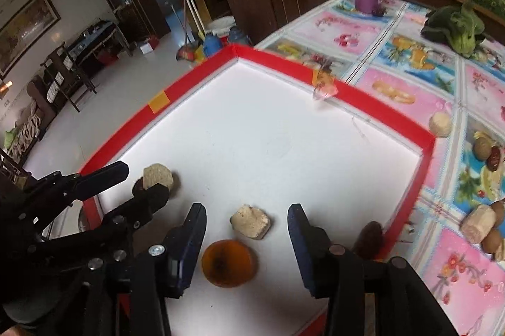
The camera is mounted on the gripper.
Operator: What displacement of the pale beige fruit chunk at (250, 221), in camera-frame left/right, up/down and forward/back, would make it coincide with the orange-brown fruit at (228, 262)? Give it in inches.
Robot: 0.5 in to the left, then 0.7 in down, then 0.9 in back
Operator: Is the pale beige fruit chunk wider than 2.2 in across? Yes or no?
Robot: No
